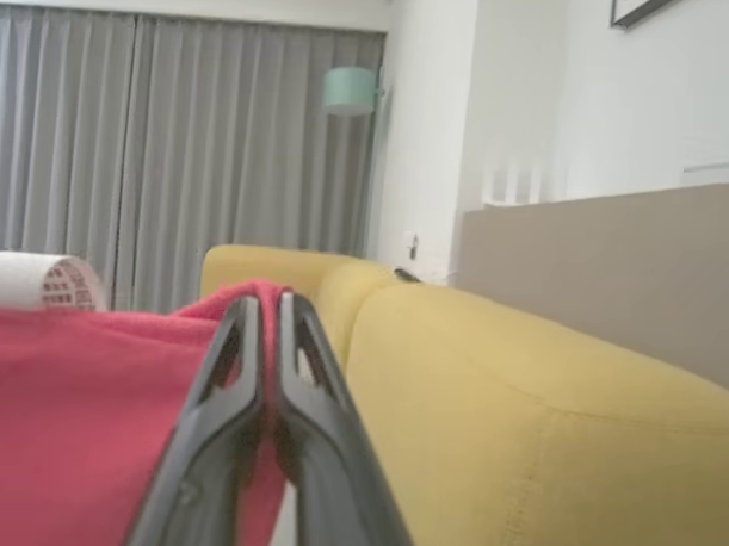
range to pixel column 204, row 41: 358.5 centimeters
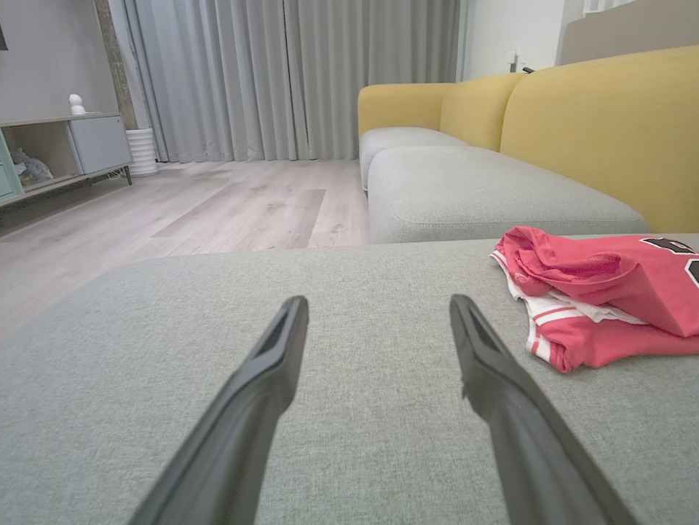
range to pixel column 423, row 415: 20.2 centimeters
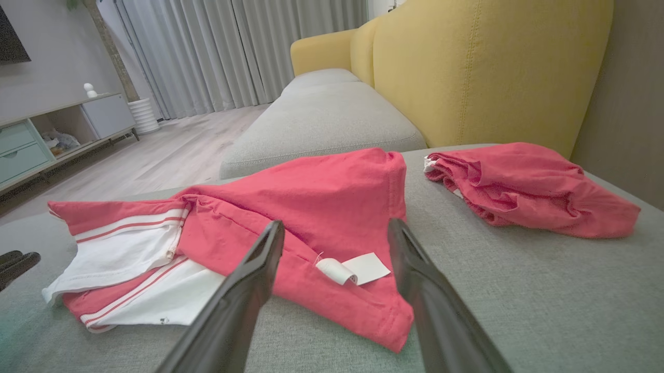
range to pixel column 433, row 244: 23.3 centimeters
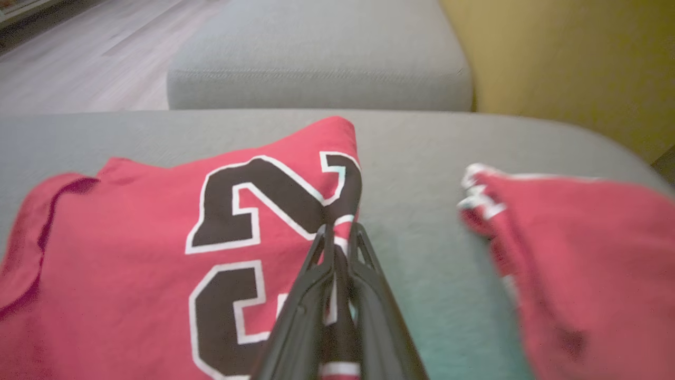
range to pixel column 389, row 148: 23.4 centimeters
